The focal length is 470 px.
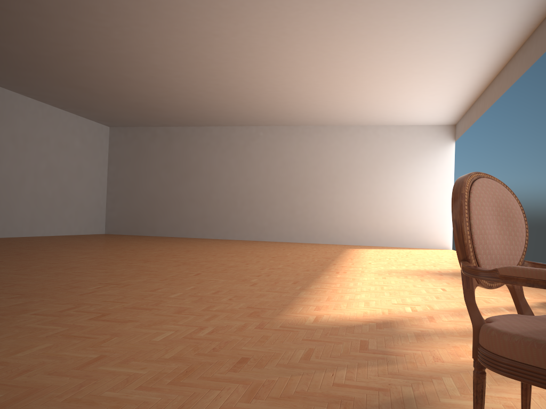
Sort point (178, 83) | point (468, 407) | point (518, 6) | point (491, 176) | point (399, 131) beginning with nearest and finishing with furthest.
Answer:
1. point (491, 176)
2. point (468, 407)
3. point (518, 6)
4. point (178, 83)
5. point (399, 131)

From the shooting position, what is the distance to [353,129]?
15.8 meters

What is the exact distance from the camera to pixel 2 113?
12.6 m

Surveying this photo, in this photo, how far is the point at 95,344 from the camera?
104 inches

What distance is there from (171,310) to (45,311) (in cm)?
91

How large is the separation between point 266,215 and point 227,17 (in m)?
9.28

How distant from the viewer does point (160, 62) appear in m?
10.1

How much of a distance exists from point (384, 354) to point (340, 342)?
0.32 meters

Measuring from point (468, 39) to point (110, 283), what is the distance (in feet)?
23.3

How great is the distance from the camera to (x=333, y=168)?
1592cm

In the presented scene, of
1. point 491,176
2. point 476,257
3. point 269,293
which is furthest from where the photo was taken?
point 269,293

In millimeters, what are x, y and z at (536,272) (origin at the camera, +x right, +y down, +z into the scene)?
(710, 169, 1275)

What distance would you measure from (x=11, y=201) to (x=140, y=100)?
14.8 ft

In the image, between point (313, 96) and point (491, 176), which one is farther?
point (313, 96)

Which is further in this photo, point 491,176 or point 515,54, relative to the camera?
point 515,54

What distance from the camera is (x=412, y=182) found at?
50.4ft

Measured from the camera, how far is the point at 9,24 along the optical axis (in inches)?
326

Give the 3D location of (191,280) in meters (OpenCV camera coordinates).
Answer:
(-0.94, 0.81, 5.48)

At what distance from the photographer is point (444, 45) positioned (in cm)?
851

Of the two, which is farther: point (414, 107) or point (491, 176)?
point (414, 107)

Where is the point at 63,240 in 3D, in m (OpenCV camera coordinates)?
(-5.55, 0.80, 12.50)

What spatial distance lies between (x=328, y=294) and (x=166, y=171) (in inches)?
525

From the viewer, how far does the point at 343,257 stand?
9981 mm
